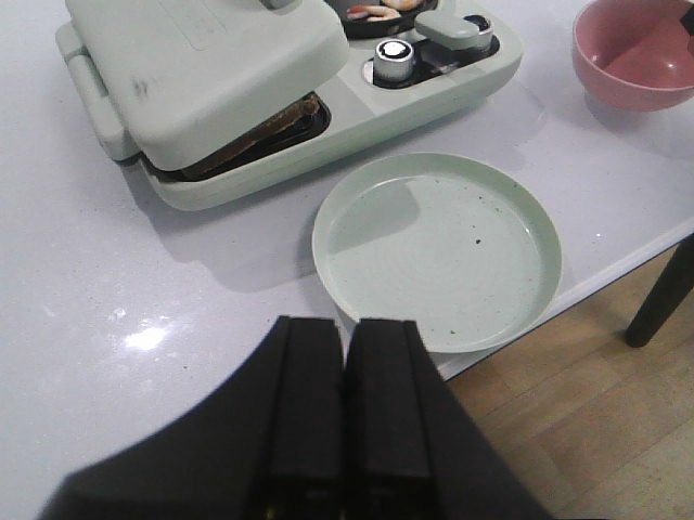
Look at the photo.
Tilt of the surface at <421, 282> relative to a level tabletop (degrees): 0 deg
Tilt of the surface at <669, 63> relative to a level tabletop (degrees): 42 deg
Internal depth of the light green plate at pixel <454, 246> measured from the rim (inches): 0.6 in
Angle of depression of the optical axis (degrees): 56 deg
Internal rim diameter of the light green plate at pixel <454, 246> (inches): 6.5 in
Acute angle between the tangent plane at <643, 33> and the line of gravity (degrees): 21 deg
